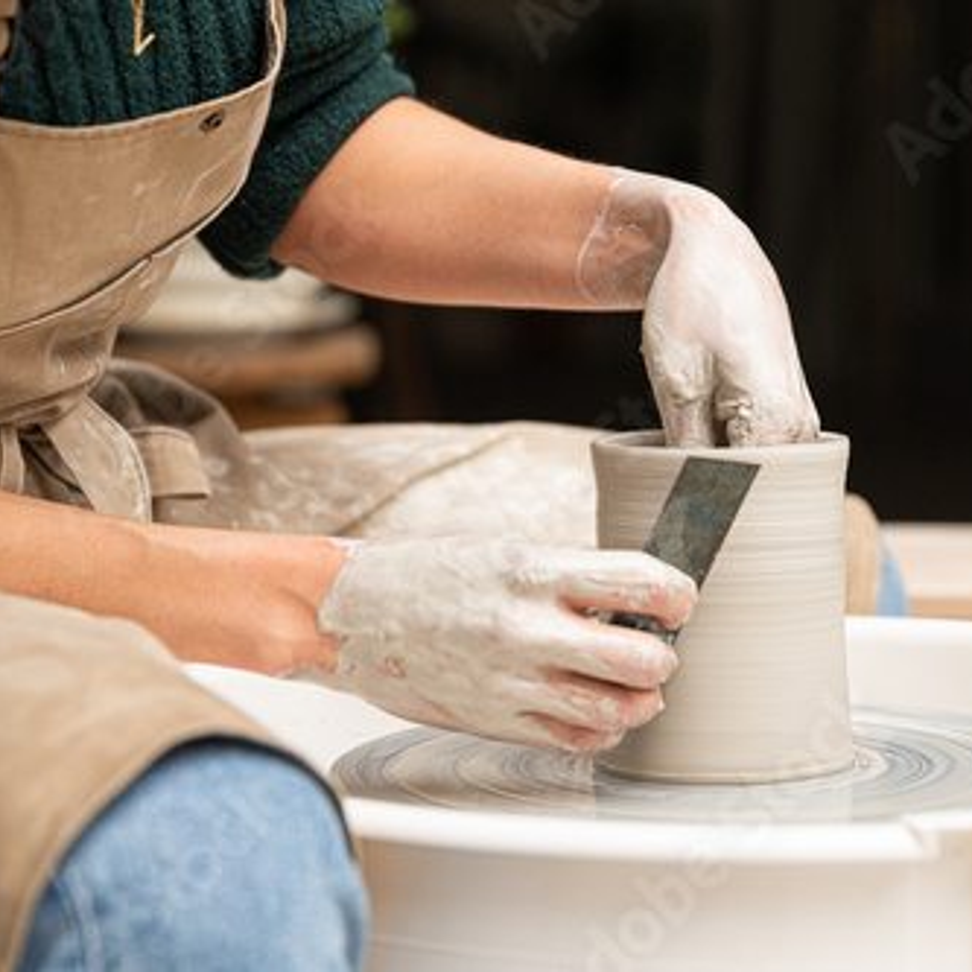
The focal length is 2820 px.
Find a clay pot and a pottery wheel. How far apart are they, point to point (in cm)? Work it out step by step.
Clay pot: at (745, 617), depth ≈ 109.5 cm
Pottery wheel: at (850, 795), depth ≈ 109.8 cm
Gap in the image plane ≈ 8.1 cm
Depth gap = 109.8 − 109.5 = 0.3 cm
Distance = √(gap in the image plane² + depth gap²) = √(8.1² + 0.3²) = 8.1 cm
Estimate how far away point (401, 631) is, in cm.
101.8
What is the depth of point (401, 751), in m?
1.162
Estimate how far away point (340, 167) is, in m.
1.352
